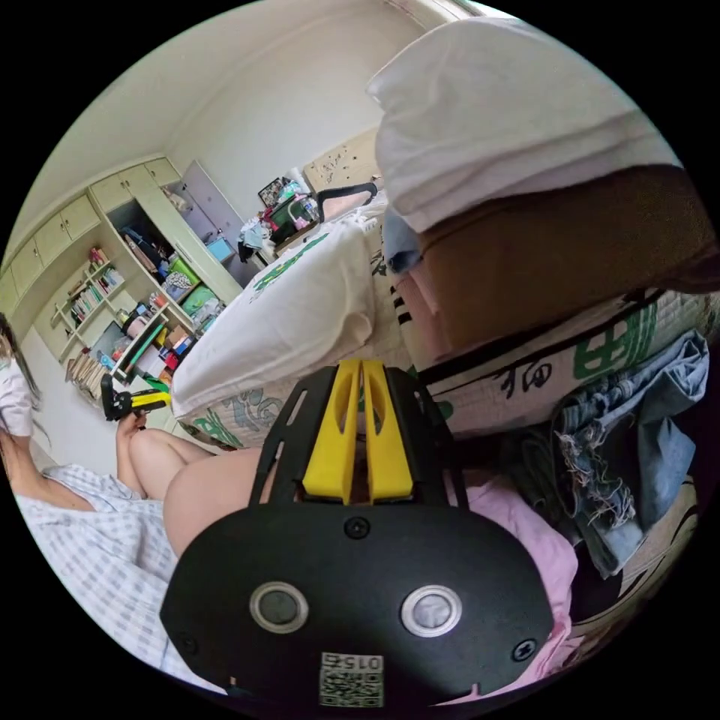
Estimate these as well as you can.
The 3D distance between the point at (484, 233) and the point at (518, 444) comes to 338 millimetres.
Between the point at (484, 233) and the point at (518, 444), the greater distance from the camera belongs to the point at (518, 444).
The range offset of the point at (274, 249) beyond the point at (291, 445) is 1876 millimetres.
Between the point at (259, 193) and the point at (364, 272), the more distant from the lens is the point at (259, 193).
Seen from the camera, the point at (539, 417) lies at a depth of 217 millimetres.
